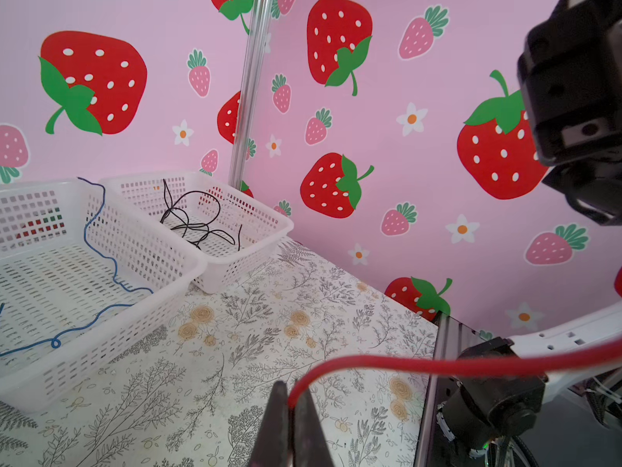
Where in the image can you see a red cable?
(453,364)

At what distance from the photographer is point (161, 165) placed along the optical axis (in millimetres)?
658

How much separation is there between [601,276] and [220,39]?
0.951 meters

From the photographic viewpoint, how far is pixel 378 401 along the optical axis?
15.91 inches

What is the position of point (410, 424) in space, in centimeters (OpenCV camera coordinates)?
(14.6, 26.6, 38.9)

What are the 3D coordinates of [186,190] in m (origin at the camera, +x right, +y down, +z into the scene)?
(-0.340, -0.106, 0.688)

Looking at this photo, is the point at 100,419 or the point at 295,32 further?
the point at 295,32

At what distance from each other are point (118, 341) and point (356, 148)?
2.015 feet

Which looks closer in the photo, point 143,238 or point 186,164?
point 143,238

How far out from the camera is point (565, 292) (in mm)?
557

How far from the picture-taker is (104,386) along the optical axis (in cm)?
29.5

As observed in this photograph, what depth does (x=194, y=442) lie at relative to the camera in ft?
0.918

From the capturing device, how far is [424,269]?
0.674m

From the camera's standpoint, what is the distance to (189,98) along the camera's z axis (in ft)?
2.163

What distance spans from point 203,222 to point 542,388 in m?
0.700

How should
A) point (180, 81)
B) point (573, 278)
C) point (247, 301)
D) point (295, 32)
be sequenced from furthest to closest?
1. point (295, 32)
2. point (180, 81)
3. point (573, 278)
4. point (247, 301)

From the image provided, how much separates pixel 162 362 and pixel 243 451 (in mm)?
156

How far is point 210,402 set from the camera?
321mm
